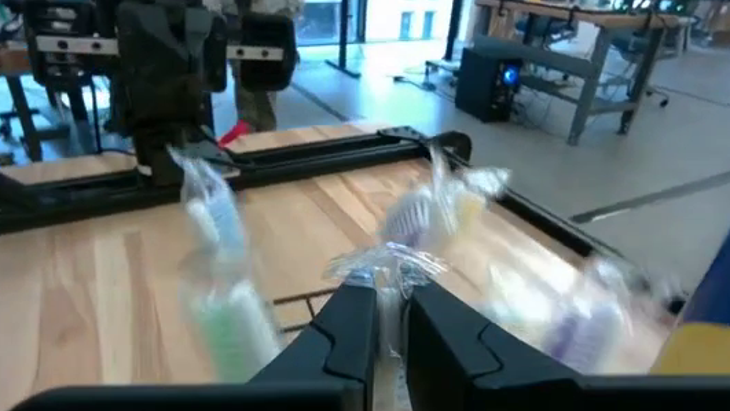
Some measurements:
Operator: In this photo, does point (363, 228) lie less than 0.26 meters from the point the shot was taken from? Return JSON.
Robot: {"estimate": false}
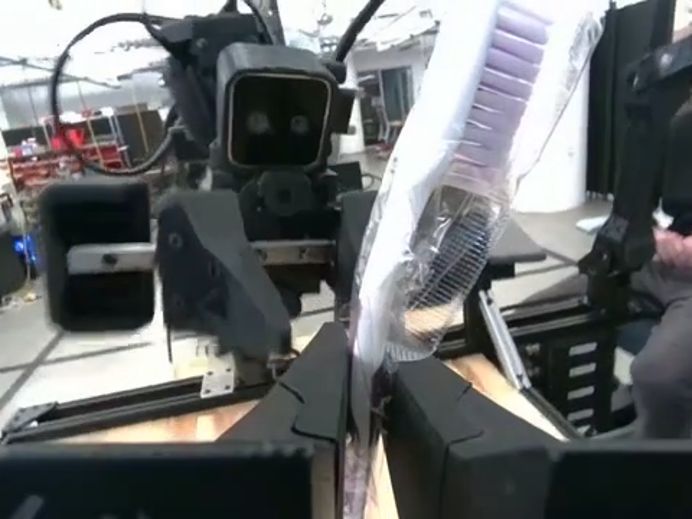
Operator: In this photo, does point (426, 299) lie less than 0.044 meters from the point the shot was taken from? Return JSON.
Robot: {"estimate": false}
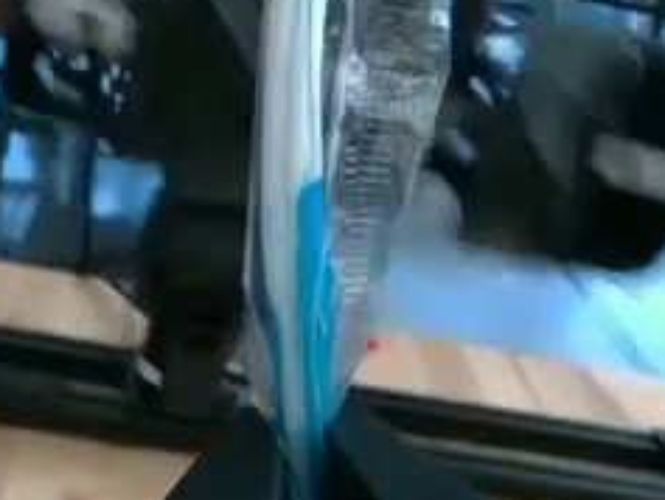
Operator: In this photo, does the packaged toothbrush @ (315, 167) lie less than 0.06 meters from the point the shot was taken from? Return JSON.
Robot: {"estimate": false}
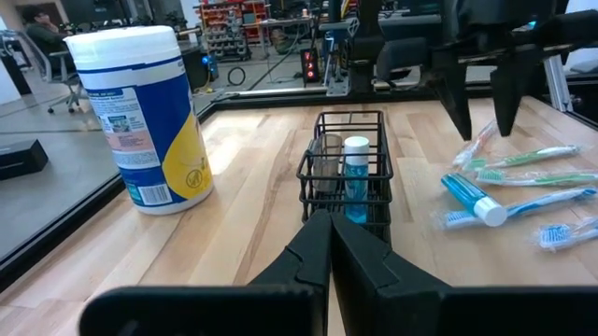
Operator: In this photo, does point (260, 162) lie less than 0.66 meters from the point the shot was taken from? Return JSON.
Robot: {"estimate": true}
